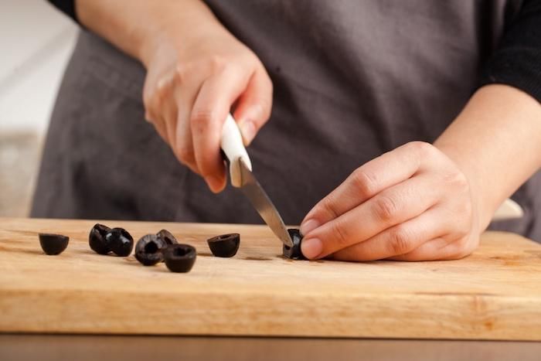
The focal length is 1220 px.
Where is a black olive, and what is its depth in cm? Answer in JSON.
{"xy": [224, 244], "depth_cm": 86.7}
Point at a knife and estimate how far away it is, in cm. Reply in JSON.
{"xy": [248, 179], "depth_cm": 89.2}
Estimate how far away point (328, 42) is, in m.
1.111
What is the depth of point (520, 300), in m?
0.784
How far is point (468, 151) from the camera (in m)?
0.944
